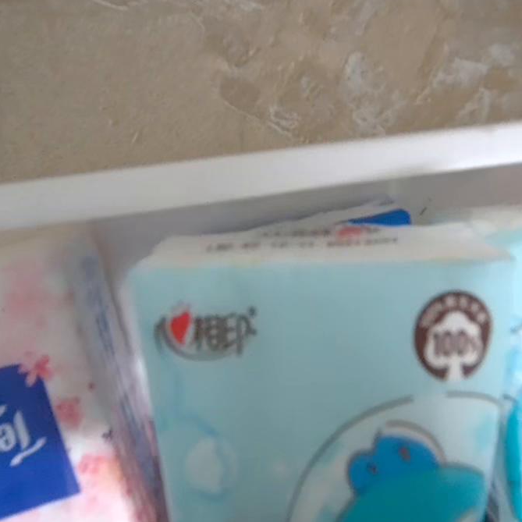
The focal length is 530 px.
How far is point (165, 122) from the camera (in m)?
0.129
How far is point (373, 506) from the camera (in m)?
0.068
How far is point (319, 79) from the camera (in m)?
0.133
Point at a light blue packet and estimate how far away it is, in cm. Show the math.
Position in the image: (326, 345)
Edge pixels: (164, 472), (494, 468)
Size in pixels = sqrt((494 - 164)**2 + (472 - 468)**2) = 330 px
Actual size ~ 4.3 cm
Distance = focal length * actual size / size in pixels = 530 * 4.3 / 330 = 6.9 cm
